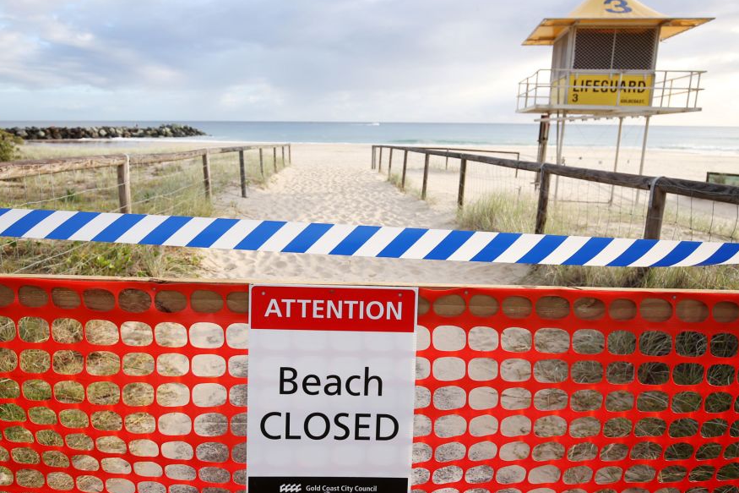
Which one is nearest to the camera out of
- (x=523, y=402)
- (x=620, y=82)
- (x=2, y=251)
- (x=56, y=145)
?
(x=523, y=402)

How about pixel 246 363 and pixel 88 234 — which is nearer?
pixel 88 234

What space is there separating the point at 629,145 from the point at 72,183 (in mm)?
72098

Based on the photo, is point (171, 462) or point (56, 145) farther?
point (56, 145)

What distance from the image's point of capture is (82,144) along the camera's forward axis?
42.2 meters

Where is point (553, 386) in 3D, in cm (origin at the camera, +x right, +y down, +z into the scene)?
(61, 46, 176)

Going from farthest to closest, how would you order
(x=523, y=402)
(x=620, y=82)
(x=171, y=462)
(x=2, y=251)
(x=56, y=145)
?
(x=56, y=145)
(x=620, y=82)
(x=2, y=251)
(x=523, y=402)
(x=171, y=462)

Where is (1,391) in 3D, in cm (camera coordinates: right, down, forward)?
(-231, 90, 314)

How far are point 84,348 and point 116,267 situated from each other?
3.68m

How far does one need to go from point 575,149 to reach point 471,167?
1446 inches

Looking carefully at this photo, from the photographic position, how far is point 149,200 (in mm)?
7781

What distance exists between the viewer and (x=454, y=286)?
1.74m

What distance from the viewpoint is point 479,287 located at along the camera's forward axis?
66.7 inches

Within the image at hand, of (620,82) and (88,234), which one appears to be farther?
(620,82)

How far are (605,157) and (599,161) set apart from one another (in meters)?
7.23

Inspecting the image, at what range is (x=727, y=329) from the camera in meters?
1.81

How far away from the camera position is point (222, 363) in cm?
387

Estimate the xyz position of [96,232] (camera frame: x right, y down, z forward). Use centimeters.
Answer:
(-114, -6, 210)

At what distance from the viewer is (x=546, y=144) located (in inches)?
824

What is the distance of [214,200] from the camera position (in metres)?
10.4

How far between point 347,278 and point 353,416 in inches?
167

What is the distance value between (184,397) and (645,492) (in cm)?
277

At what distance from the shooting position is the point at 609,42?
18409mm
